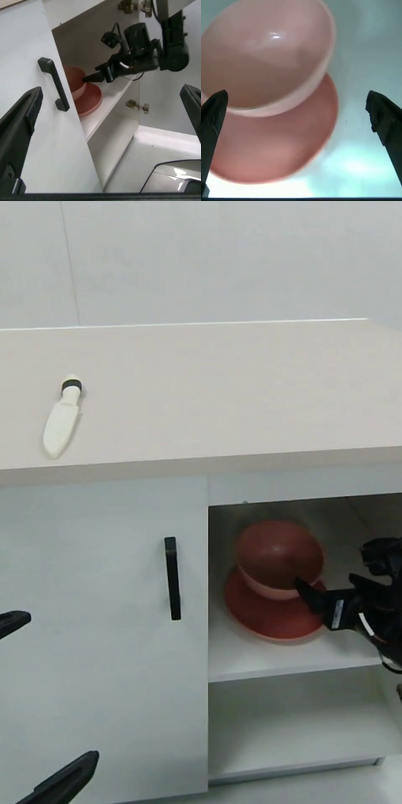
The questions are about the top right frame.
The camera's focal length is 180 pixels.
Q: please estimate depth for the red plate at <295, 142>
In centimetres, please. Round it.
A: 17 centimetres
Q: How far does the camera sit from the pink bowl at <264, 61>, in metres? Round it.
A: 0.21 metres
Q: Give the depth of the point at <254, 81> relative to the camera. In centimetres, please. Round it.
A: 21 centimetres
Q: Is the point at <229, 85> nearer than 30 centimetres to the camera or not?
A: Yes
